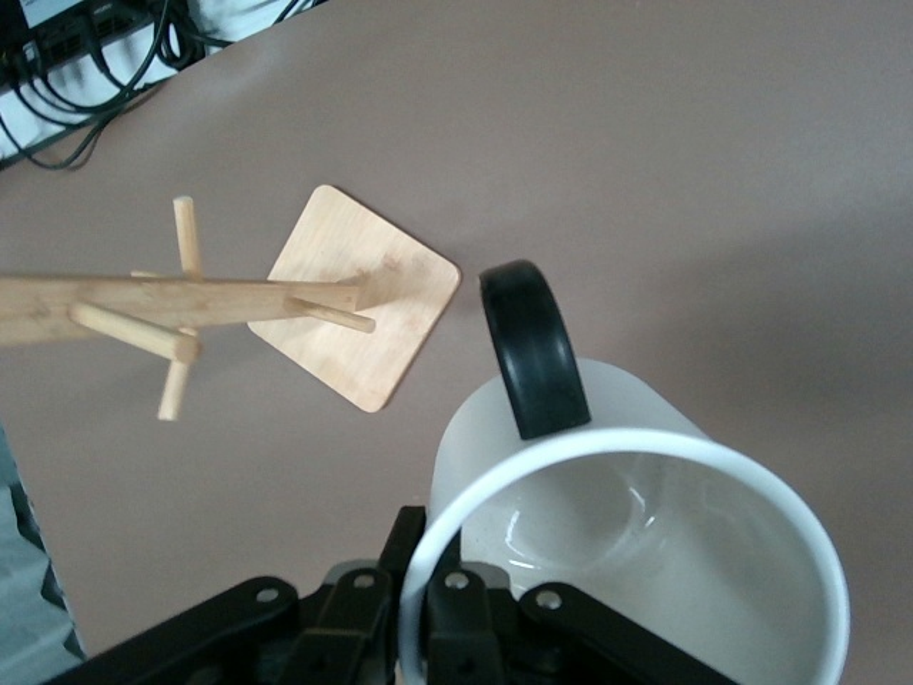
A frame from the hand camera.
Is the width of the black handle at 537,363 under 3cm? Format: JSON
Answer: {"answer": true}
From the camera's point of view, does the black handle at 537,363 need to move closer or farther to get to the cup at 609,498? Format: JSON
Answer: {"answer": "farther"}
To get the cup at 609,498 to the horizontal middle of the wrist-camera image, which way does it need to be moved sideways? Format: JSON
Answer: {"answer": "left"}
in the photo, does the black handle at 537,363 have to go down or up to get to the cup at 609,498? Format: JSON
Answer: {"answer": "down"}
